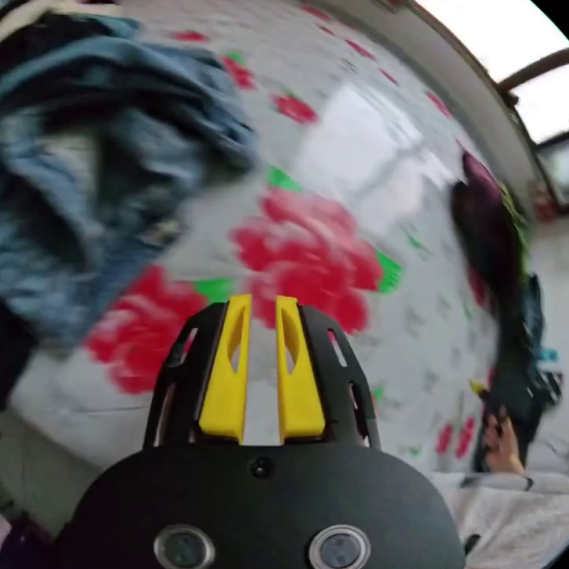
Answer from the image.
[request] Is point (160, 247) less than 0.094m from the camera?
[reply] no
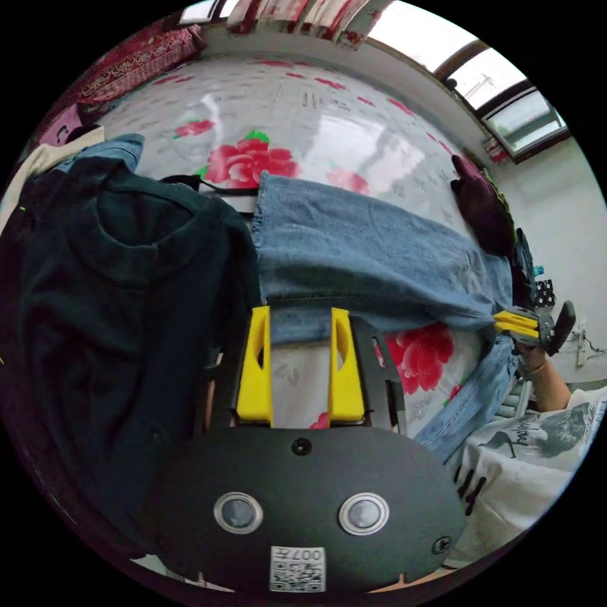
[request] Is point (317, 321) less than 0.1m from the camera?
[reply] no
